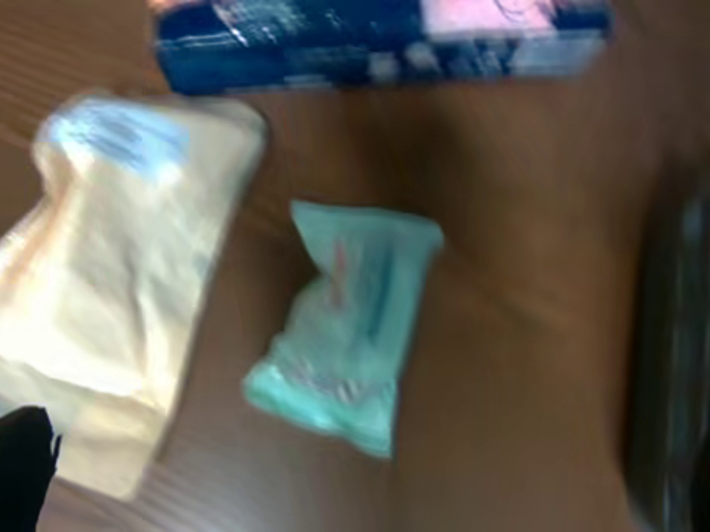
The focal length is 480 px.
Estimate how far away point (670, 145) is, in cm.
30.9
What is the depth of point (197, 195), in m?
0.278
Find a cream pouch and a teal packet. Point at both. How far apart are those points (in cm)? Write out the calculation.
Cream pouch: at (77, 281), depth ≈ 24.5 cm
Teal packet: at (346, 325), depth ≈ 23.6 cm
Gap in the image plane ≈ 13.8 cm
Depth gap = 24.5 − 23.6 = 0.9 cm
Straight-line distance = √(gap in the image plane² + depth gap²) = √(13.8² + 0.9²) = 13.8 cm
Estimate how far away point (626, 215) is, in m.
0.297
